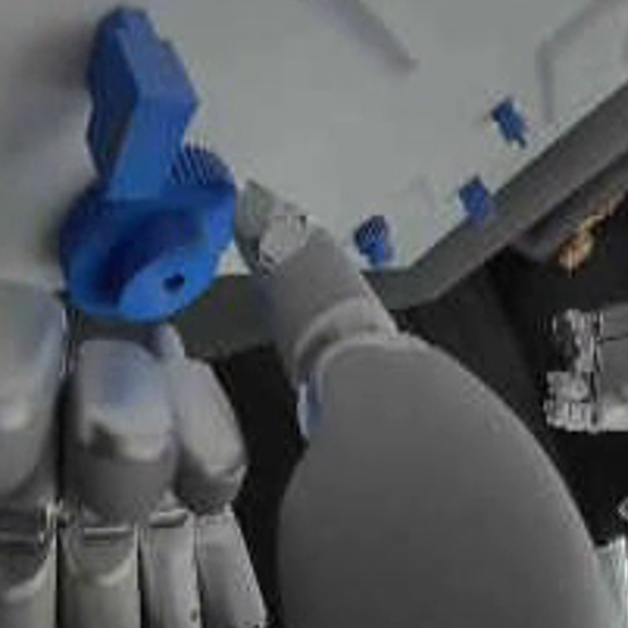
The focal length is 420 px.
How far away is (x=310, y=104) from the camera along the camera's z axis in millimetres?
132

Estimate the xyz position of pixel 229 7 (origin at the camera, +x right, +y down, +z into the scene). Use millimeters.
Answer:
(-18, -57, 88)

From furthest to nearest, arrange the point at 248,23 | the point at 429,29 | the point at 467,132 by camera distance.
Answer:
the point at 467,132 > the point at 429,29 > the point at 248,23

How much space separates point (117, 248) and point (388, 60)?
0.10 m

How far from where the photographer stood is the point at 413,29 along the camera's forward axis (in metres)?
0.13

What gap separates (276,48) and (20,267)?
3.56 inches

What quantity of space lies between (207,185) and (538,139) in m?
0.28

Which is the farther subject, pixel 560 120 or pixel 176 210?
pixel 560 120

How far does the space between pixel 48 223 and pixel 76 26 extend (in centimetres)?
5.2

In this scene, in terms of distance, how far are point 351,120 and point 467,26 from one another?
0.166ft

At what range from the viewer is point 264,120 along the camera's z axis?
0.13 m

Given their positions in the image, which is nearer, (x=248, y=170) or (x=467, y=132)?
(x=248, y=170)

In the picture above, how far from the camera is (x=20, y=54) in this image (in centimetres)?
6.5

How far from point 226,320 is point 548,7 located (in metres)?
0.23

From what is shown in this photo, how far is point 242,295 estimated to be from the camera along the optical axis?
0.26 meters

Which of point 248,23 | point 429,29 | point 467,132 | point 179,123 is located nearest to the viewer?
point 179,123

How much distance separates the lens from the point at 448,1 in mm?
120

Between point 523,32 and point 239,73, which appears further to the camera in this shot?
point 523,32

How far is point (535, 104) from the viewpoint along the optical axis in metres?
0.23

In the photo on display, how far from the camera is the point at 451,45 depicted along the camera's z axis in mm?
143

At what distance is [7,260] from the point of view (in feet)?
0.34

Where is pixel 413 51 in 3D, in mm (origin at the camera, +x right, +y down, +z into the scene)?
(35, -73, 136)

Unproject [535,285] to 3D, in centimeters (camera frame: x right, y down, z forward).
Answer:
(143.5, -18.3, 255.6)
